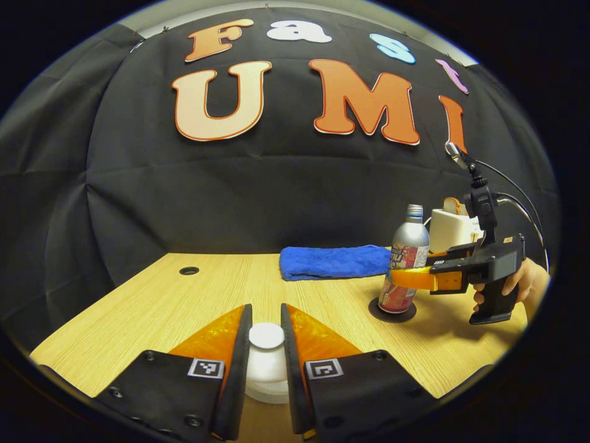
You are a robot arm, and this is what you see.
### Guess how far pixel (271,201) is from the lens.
0.582 metres

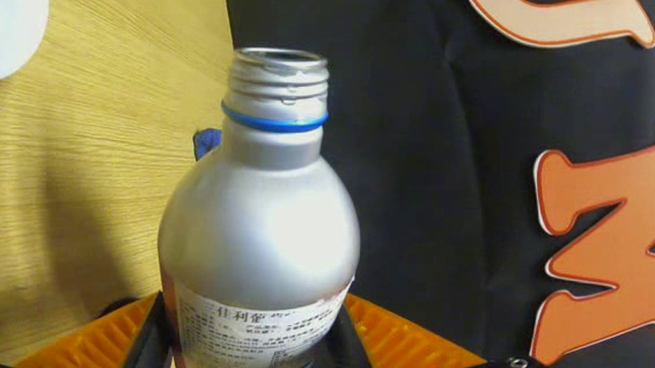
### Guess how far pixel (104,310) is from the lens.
0.211 metres

